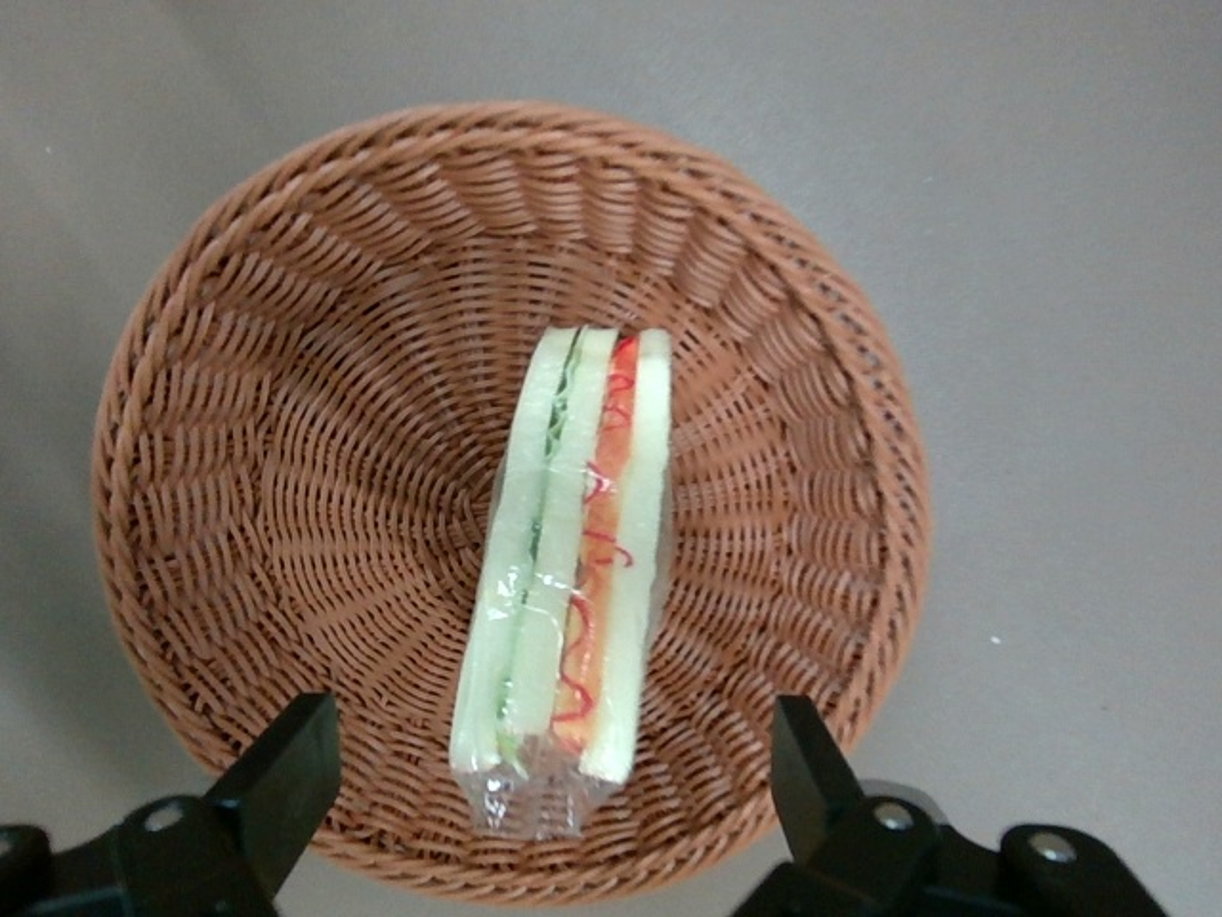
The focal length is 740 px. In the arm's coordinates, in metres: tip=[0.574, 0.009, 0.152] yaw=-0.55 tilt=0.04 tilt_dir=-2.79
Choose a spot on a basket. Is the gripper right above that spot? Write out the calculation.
Basket: at (319, 363)
Spot straight below the gripper: (574, 635)
Gap right in the image ≈ -0.107 m
Gap up in the image ≈ 0.067 m
Image right, in the arm's axes = (cos(yaw), sin(yaw)) = (cos(-0.55), sin(-0.55)) = (0.853, -0.523)
Image up, in the arm's axes = (-sin(yaw), cos(yaw)) = (0.523, 0.853)
Move = gap right × image right + gap up × image up = -0.107 × (0.853, -0.523) + 0.067 × (0.523, 0.853) = (-0.056, 0.113) m
Target = tip + move = (0.574, 0.009) + (-0.056, 0.113) = (0.518, 0.122) m
Length of the move = √((-0.056)² + 0.113²) = 0.126 m
Lined up (within 0.02 m)? 0.126 ≥ 0.02, so no
